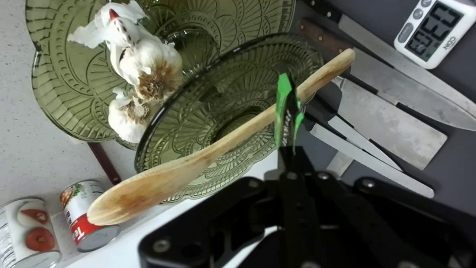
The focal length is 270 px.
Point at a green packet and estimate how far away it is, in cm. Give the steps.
Location: (290, 116)
Endpoints: (287, 146), (291, 79)
Span in pixels = √((291 - 287)² + (146 - 79)²) = 67 px
True span ≈ 3.8 cm
Depth = focal length · true span / span in pixels = 270 · 3.8 / 67 = 15.3 cm
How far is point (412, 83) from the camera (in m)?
0.385
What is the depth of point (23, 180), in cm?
43.8
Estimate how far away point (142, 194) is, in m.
0.224
